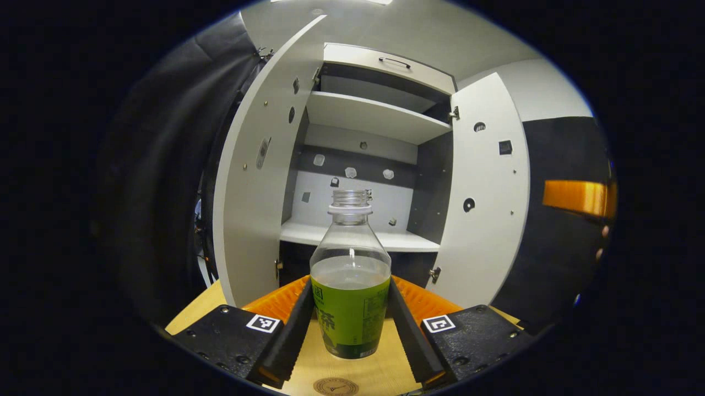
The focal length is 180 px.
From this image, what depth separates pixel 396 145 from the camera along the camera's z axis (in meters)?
0.73

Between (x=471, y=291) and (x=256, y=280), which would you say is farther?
(x=471, y=291)

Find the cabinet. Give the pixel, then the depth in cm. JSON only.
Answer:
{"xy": [380, 118], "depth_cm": 54.5}

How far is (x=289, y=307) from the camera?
8.5cm

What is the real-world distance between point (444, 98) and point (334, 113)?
0.44 meters

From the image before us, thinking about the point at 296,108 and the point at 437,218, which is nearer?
the point at 296,108

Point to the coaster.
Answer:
(335,387)

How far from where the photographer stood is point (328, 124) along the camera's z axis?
2.128 ft

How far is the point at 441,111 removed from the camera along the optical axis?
537 millimetres

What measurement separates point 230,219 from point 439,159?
0.64 m

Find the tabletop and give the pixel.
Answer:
[308,357]

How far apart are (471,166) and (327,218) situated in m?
0.55

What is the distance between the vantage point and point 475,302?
26.4cm

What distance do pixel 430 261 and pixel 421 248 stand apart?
0.271ft

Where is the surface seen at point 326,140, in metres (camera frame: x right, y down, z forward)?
(-0.100, -0.278, 0.671)

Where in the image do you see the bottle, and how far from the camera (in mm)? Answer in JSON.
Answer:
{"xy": [351, 275], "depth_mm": 102}

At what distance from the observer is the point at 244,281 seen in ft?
0.66

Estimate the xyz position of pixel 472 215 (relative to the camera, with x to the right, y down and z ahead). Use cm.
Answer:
(30.9, 4.3, 36.9)

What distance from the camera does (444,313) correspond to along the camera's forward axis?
0.07 m

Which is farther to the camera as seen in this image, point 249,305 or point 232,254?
point 232,254

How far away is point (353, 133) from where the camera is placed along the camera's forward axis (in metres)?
0.69
